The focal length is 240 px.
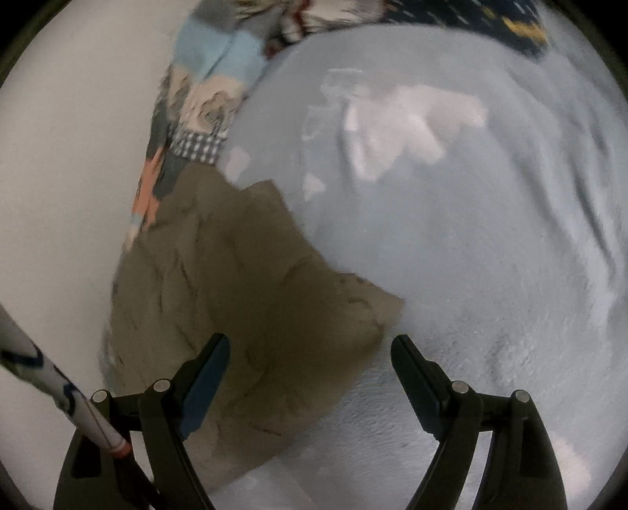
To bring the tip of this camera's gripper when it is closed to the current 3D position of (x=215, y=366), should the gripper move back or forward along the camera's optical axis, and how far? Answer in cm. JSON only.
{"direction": "back", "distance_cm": 3.9}

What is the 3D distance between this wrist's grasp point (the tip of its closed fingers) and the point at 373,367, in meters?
0.055

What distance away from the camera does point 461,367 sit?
0.352ft

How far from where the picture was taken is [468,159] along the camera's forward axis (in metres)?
0.123

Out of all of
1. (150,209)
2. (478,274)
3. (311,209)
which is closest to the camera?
(478,274)

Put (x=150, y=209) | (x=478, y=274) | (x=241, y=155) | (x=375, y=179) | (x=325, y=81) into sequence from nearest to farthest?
1. (x=478, y=274)
2. (x=375, y=179)
3. (x=325, y=81)
4. (x=241, y=155)
5. (x=150, y=209)

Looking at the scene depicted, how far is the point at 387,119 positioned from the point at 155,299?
28.2 cm

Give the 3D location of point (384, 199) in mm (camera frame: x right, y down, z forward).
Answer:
(54, -52, 166)

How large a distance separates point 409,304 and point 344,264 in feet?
0.198

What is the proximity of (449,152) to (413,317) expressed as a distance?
0.379ft

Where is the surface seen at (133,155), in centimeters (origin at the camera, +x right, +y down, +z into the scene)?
(-69.5, -45.2, 68.3)

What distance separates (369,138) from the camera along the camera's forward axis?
0.183m

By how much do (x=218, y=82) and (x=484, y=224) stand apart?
1.695 feet

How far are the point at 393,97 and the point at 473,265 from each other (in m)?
0.169

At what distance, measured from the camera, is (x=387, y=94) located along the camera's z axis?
0.178 metres

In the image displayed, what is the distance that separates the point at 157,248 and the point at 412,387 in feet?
0.952

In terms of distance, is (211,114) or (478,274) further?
(211,114)

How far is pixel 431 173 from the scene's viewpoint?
0.141 meters

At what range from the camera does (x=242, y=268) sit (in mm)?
142

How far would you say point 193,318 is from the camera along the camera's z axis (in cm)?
17.3

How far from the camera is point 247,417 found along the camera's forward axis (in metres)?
0.133

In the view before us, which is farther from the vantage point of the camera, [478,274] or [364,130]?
[364,130]

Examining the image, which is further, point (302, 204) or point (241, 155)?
point (241, 155)

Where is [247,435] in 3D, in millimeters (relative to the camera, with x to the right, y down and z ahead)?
(-43, 114, 135)

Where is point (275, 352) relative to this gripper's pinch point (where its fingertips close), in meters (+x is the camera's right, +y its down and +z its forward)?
(-0.020, 0.009, -0.001)

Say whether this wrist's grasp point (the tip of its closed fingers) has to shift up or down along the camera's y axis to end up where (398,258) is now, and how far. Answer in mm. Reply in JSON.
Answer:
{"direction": "up", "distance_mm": 44}

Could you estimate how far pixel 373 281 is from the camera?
16.2cm
